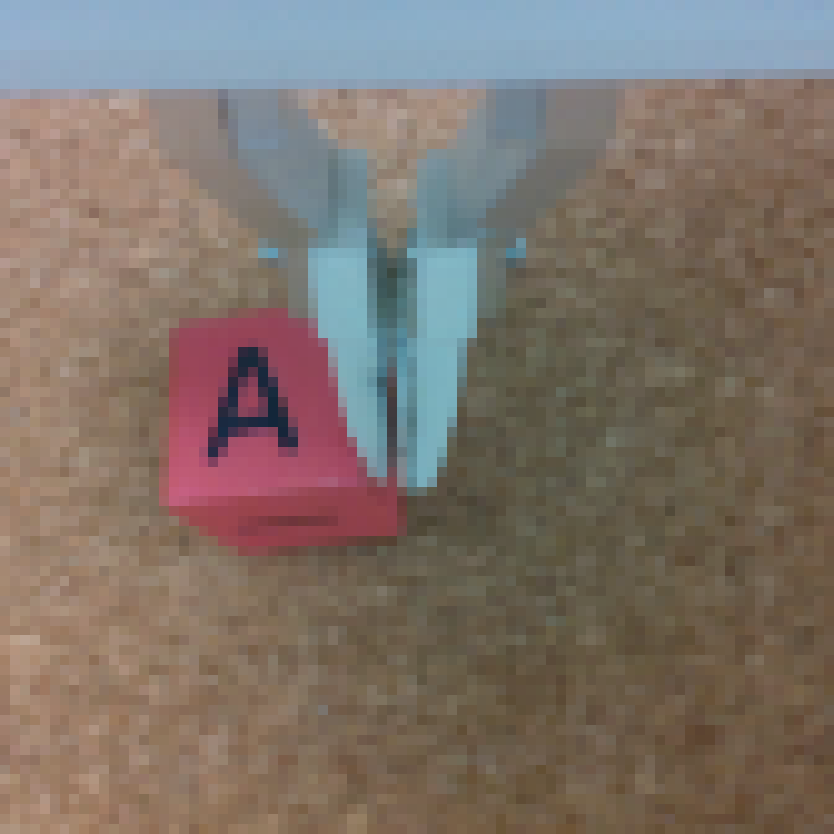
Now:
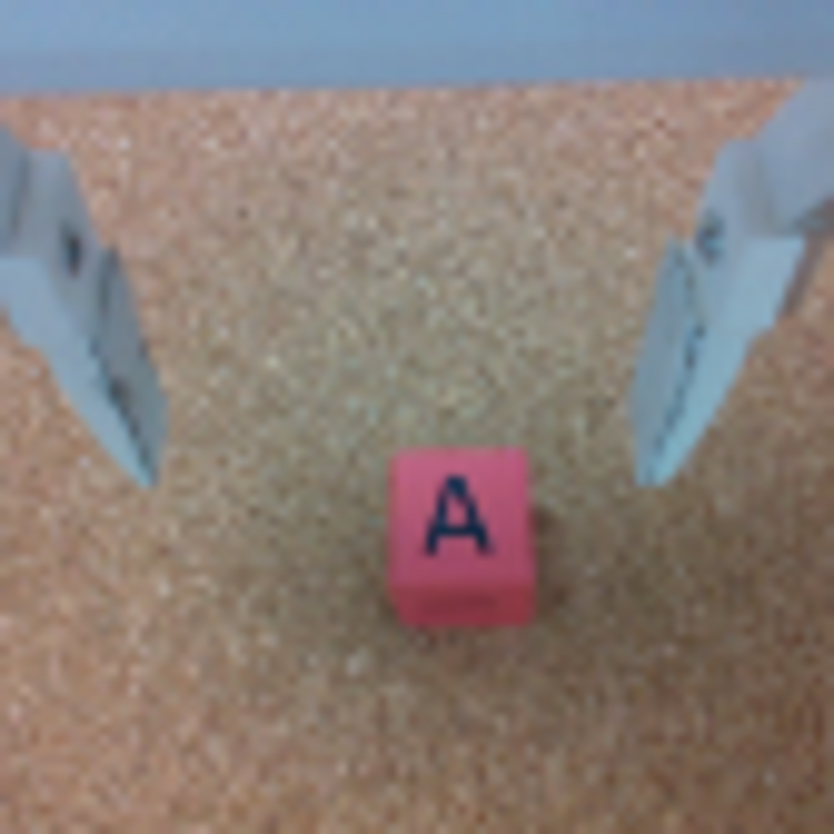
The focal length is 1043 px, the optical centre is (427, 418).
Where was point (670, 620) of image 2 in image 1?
[385, 555]
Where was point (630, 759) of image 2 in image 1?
[308, 739]
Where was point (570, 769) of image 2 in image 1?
[229, 752]
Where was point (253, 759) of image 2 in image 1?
out of view
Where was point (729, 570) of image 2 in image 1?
[470, 490]
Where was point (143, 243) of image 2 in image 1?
out of view
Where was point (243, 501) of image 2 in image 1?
out of view
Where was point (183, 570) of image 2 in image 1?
out of view
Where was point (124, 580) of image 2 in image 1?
out of view
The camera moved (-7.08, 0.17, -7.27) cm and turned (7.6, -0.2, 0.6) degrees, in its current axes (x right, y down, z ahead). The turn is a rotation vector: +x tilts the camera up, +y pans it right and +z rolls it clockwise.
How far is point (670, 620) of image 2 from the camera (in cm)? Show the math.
In image 1: (385, 555)
Lens distortion: small
With the camera's turn undone = (385, 555) rotated by (-7.6, 0.2, -0.6) degrees = (390, 699)
Disparity in x = 390 - 670 = -280 px
Pixels from centre = 390 - 427 = -37 px
Depth = (focal length × move right - pixels from centre × move ahead) / disparity = (1043 × (-7.08) - (-37) × (-7.27)) / (-280) = (-7384.44 - 268.99) / (-280) = -7653.43 / (-280) = 27.3 cm
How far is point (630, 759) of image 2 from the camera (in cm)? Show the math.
In image 1: (308, 739)
Lens distortion: small
With the camera's turn undone = (308, 739) rotated by (-7.6, 0.2, -0.6) degrees = (310, 899)
Disparity in x = 310 - 630 = -320 px
Pixels from centre = 310 - 427 = -117 px
Depth = (focal length × move right - pixels from centre × move ahead) / disparity = (1043 × (-7.08) - (-117) × (-7.27)) / (-320) = (-7384.44 - 850.59) / (-320) = -8235.03 / (-320) = 25.7 cm
